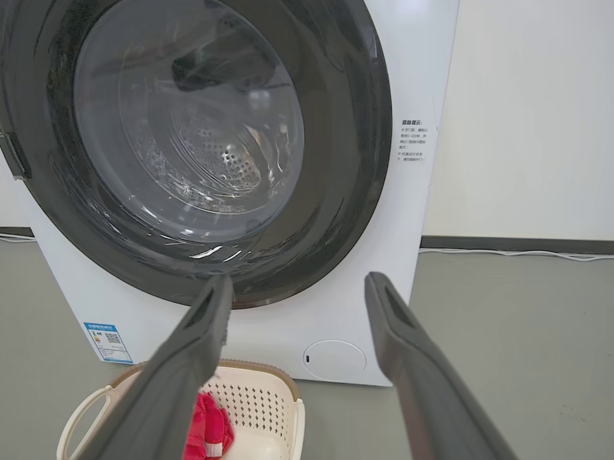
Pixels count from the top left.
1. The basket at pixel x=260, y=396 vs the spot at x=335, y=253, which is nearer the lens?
The spot at x=335, y=253 is nearer.
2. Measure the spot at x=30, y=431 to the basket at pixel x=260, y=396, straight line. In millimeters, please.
Just about 457 mm.
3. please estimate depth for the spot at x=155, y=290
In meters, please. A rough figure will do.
Depth: 0.50 m.
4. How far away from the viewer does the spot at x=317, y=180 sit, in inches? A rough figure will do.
That's 16 in.
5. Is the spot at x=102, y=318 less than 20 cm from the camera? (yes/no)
No
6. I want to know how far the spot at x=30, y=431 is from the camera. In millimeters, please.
Approximately 568 mm.
